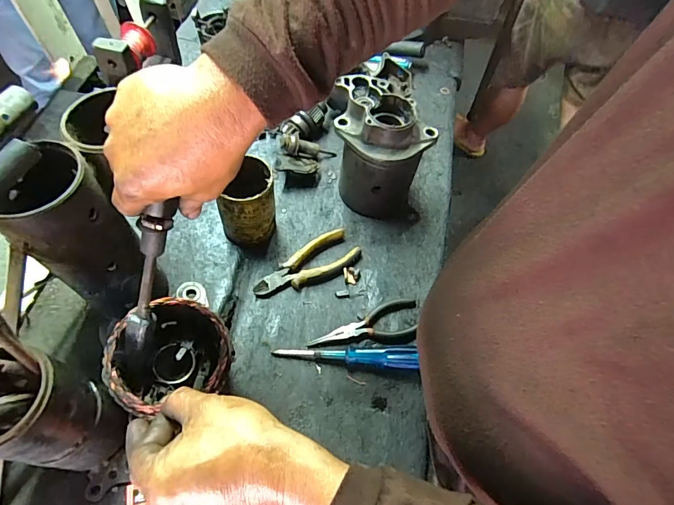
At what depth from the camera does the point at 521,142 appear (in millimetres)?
1930

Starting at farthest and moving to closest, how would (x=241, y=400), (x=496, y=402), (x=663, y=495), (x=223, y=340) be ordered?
(x=223, y=340)
(x=241, y=400)
(x=496, y=402)
(x=663, y=495)

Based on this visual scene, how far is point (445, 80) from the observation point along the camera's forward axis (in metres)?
0.785

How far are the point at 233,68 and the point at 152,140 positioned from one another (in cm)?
7.0

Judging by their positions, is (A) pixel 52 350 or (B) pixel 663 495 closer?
(B) pixel 663 495

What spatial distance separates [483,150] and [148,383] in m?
1.718

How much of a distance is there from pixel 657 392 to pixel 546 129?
2173 mm

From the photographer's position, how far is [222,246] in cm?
57.7

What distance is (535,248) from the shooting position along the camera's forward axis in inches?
9.93

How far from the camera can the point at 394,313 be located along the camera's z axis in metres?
0.553

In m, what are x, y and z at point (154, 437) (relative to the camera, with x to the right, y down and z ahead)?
(-0.138, 0.139, 0.302)

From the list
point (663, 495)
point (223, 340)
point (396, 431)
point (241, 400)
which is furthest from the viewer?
point (396, 431)

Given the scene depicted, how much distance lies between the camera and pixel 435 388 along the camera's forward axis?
12.97 inches

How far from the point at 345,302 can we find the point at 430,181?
0.853ft

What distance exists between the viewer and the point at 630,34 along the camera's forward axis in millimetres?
1039

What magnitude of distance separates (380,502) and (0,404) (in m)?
0.303

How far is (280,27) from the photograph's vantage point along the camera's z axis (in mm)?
242

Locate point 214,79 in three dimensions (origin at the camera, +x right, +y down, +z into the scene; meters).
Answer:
(-0.078, -0.110, 0.254)

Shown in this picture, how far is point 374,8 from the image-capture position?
26.6cm

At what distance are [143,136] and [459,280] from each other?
9.86 inches

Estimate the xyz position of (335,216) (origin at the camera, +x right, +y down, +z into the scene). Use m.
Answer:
(-0.002, -0.056, 0.622)

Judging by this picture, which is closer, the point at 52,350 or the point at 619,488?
the point at 619,488

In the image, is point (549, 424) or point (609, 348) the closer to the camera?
point (609, 348)
